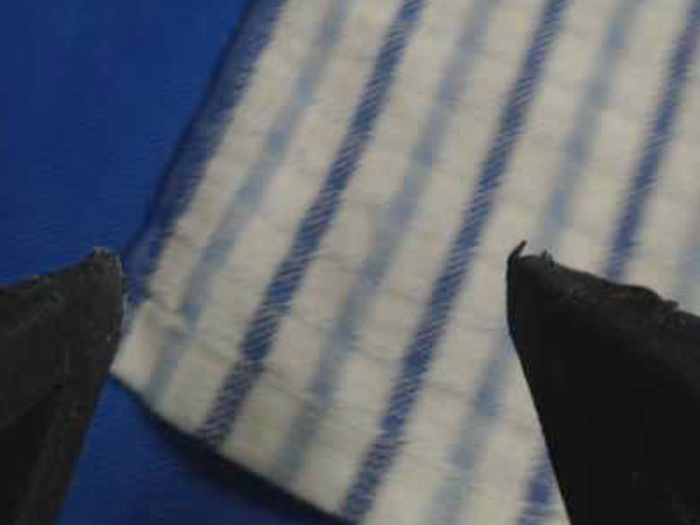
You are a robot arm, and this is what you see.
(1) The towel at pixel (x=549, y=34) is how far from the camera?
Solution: 8.8 in
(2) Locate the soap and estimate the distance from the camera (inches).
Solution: I can't spot any soap.
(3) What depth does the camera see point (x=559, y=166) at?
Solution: 8.4 in
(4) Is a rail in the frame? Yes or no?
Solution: no
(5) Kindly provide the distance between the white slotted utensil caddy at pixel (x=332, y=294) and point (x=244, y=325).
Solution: I can't find the white slotted utensil caddy in this picture.
